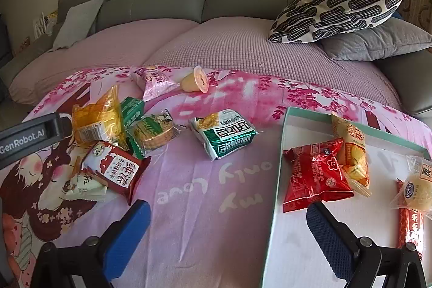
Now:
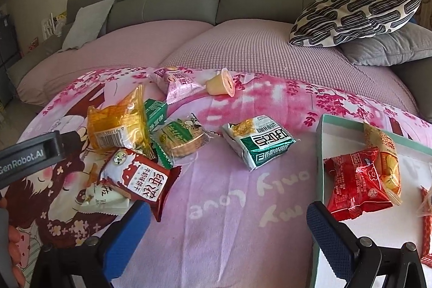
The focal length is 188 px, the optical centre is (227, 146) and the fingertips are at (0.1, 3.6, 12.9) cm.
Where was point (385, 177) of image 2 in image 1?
[348, 168]
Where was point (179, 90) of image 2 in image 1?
[155, 88]
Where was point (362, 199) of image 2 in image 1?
[320, 188]
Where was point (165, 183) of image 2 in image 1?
[136, 172]
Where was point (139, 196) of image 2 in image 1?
[113, 182]
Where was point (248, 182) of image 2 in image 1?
[211, 171]
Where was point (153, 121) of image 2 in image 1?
[130, 117]
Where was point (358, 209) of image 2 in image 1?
[317, 198]
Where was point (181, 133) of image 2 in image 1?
[152, 127]
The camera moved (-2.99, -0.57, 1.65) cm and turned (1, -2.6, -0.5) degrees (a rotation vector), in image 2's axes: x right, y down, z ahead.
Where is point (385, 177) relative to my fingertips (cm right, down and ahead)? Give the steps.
Match in image 1: (348, 168)
Lens distortion: too large to triangulate
Depth by eye ≈ 13.8 cm
Right of the camera ≈ 16.0 cm
Down from the camera ≈ 3.1 cm
From the fingertips = (right, down, depth) − fingertips = (16.0, 3.1, 13.8) − (0.1, 3.6, 12.9) = (15.9, -0.5, 0.9) cm
If I closed now, would that point be between the fingertips? no
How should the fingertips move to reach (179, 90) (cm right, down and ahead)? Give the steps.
Match in image 1: (155, 88)
Lens distortion: too large to triangulate
Depth by eye ≈ 26.2 cm
Right of the camera ≈ -6.9 cm
Down from the camera ≈ -8.3 cm
From the fingertips = (right, down, depth) − fingertips = (-6.9, -8.3, 26.2) − (0.1, 3.6, 12.9) = (-7.0, -11.9, 13.3) cm
If I closed now, would that point be between the fingertips? no
